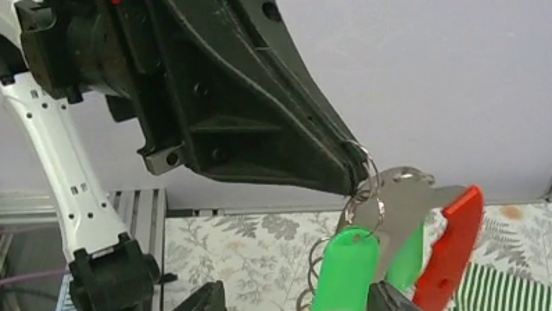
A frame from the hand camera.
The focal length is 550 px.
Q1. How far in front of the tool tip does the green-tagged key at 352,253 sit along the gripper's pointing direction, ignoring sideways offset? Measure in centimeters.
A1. In the gripper's forward direction, the gap from the tips to the green-tagged key at 352,253 measures 4.3 cm.

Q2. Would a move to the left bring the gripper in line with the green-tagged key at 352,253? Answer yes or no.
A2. No

